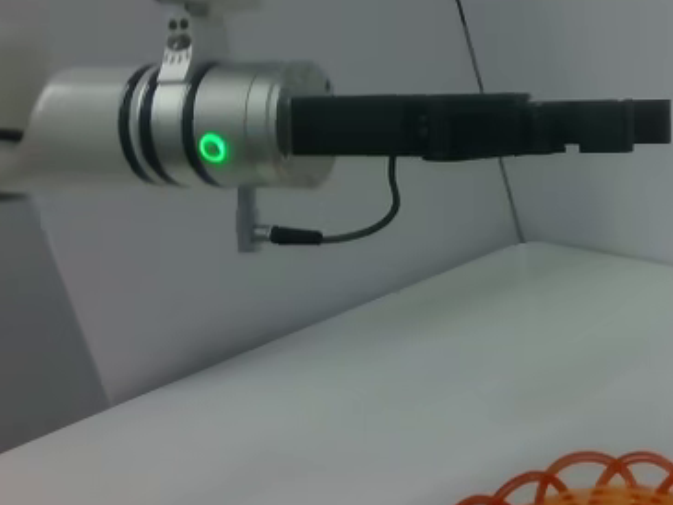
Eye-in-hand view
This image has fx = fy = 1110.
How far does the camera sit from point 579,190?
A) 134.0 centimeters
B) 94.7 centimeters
B
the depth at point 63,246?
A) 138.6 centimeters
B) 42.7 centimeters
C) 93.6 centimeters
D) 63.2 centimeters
C
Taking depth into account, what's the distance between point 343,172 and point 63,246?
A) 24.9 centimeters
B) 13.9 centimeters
A
